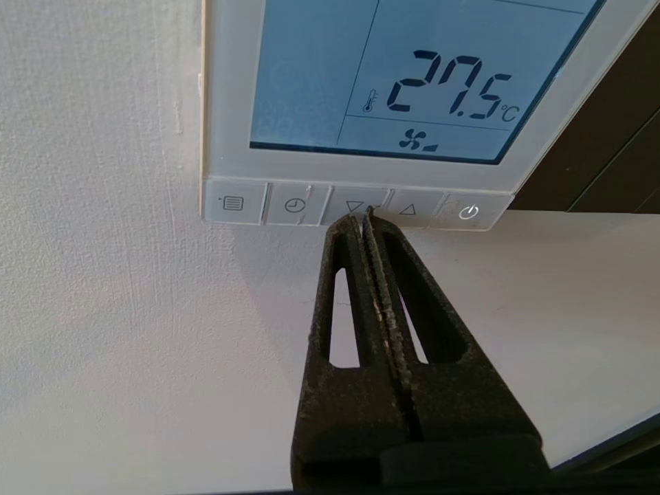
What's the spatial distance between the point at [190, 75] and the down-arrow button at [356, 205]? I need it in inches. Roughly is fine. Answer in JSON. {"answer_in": 2}
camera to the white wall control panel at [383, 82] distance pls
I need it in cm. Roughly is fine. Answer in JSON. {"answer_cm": 9}
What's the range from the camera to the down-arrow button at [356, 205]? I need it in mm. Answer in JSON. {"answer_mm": 114}
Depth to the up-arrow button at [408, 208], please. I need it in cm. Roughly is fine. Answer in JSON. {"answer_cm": 12}
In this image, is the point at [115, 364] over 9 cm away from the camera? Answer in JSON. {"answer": true}
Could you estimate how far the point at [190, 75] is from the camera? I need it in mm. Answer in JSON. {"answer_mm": 97}
